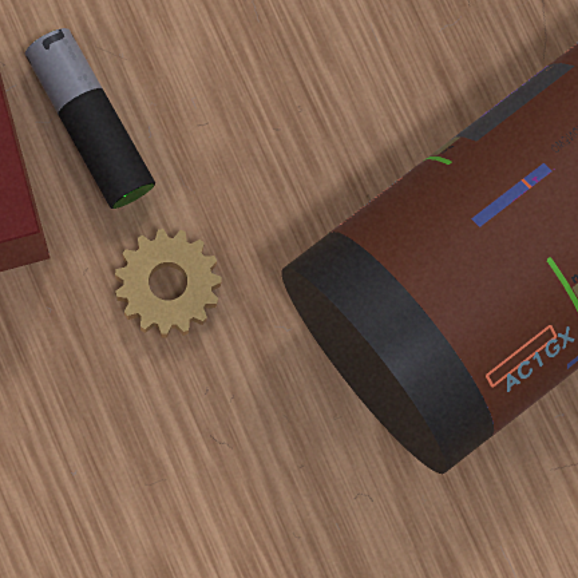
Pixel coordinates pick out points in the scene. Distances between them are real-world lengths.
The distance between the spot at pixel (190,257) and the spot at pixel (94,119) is 4.6 cm.
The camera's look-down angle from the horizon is 80 degrees.
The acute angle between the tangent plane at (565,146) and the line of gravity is 68 degrees.
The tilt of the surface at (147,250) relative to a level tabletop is 0 degrees.
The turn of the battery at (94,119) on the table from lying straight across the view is 60 degrees.
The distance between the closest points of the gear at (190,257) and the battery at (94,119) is 1.1 cm.
